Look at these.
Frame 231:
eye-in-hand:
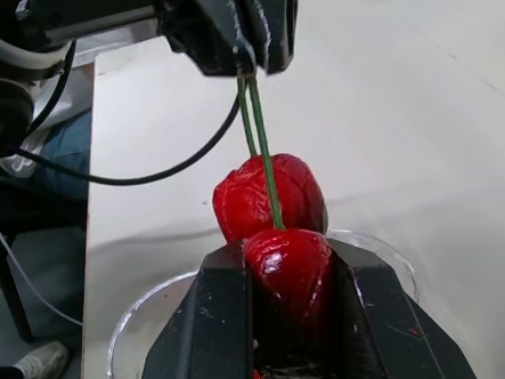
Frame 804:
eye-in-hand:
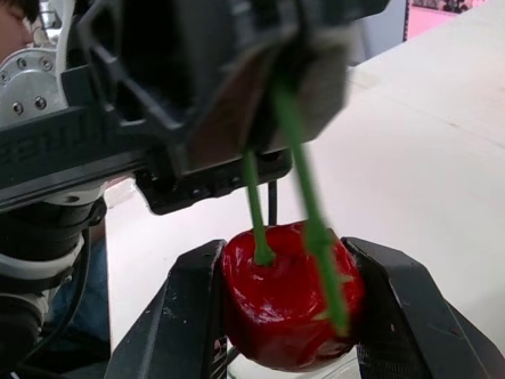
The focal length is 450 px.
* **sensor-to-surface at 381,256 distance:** 7.8 cm
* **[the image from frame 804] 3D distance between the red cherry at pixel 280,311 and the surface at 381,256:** 2.0 cm
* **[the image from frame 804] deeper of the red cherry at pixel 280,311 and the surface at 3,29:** the surface at 3,29
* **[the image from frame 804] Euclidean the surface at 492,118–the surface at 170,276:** 46.7 cm
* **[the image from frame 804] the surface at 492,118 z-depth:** 45.6 cm
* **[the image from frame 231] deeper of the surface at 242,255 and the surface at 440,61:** the surface at 440,61
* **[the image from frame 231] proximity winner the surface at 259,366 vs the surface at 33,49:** the surface at 259,366
